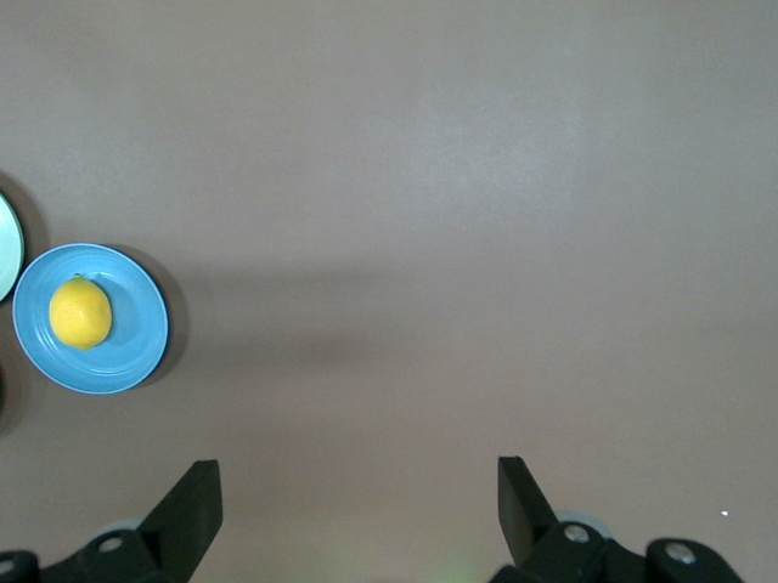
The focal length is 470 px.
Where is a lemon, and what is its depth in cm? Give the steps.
Position in the image: (80, 313)
Edge pixels: (62, 284), (98, 344)
Apparent size = √((98 - 62)² + (344 - 284)²) = 70 px
Physical size ≈ 8.4 cm
Depth = focal length × physical size / apparent size = 470 × 8.4 / 70 = 56.4 cm
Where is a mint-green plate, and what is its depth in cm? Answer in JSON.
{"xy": [6, 261], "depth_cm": 59.1}
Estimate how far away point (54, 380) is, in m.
0.613
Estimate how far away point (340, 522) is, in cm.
66.8
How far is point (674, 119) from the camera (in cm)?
56.3
